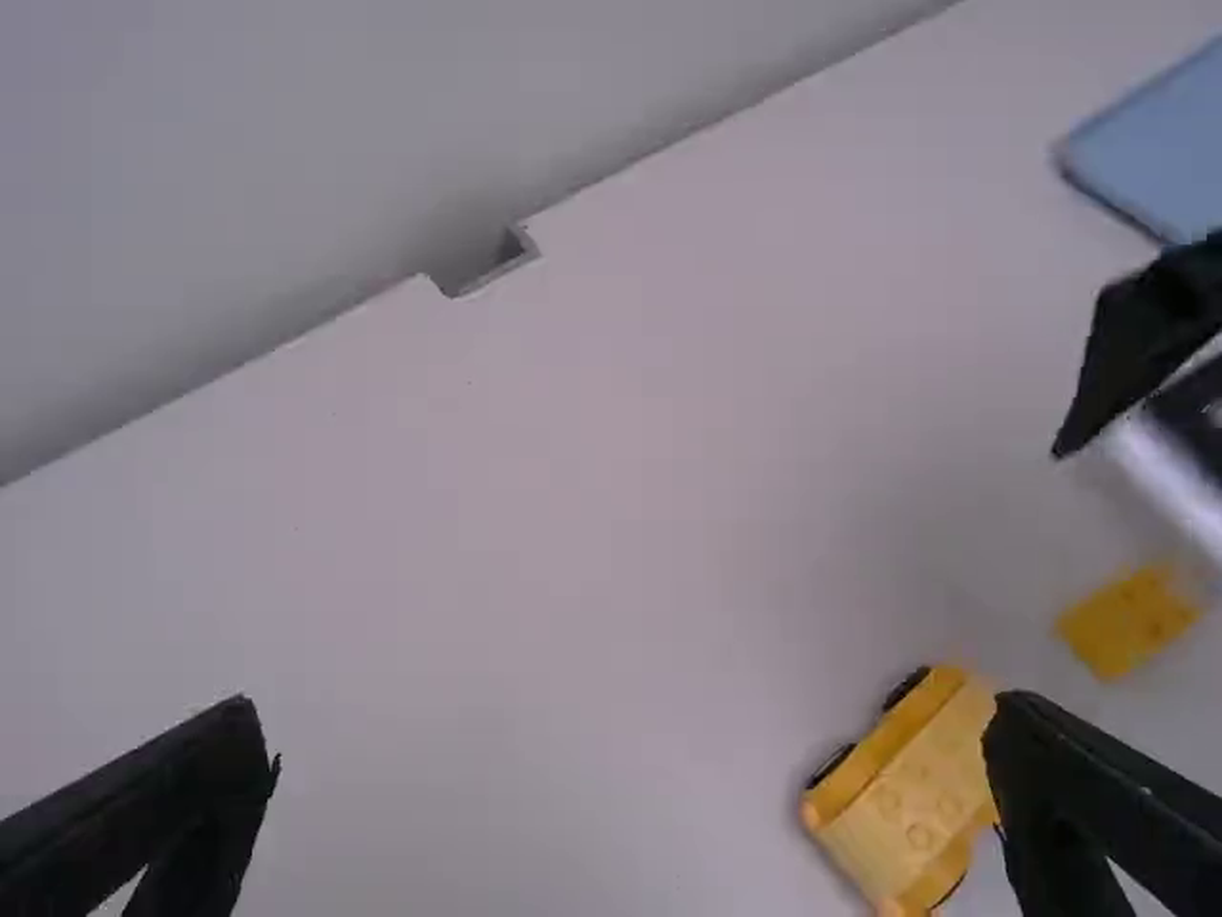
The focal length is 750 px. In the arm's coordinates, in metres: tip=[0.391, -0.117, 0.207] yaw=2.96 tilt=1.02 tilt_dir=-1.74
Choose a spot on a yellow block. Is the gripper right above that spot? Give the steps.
Yellow block: pixel (1135, 616)
Spot straight below the gripper: (645, 873)
Gap right in the picture ≈ 0.232 m
Gap up in the picture ≈ 0.105 m
Picture right, in the arm's axes = (cos(yaw), sin(yaw)) = (cos(2.96), sin(2.96)) = (-0.984, 0.181)
Picture up, in the arm's axes = (-sin(yaw), cos(yaw)) = (-0.181, -0.984)
Move = gap right * picture right + gap up * picture up = 0.232 * (-0.984, 0.181) + 0.105 * (-0.181, -0.984) = (-0.247, -0.061) m
Goal = tip + move = (0.391, -0.117) + (-0.247, -0.061) = (0.144, -0.178) m
Distance to move = sqrt((-0.247)^2 + (-0.061)^2) = 0.254 m
Lined up (within 0.02 m)? 0.254 >= 0.02, so no
